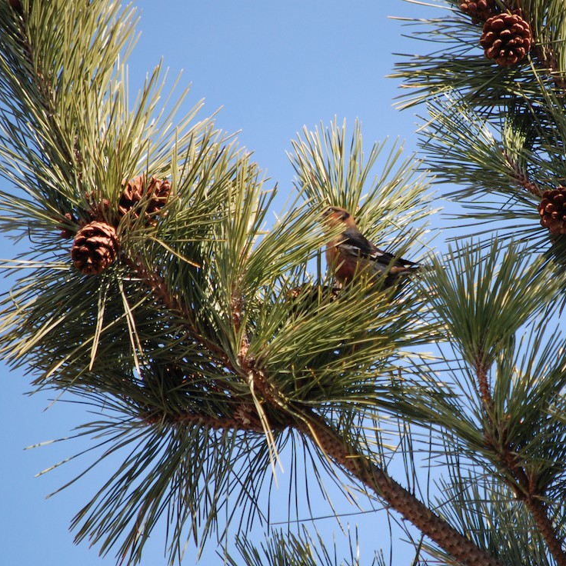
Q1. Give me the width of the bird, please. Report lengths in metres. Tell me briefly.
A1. About 0.07 m.

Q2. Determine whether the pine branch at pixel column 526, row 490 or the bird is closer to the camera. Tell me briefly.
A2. Closer: the pine branch

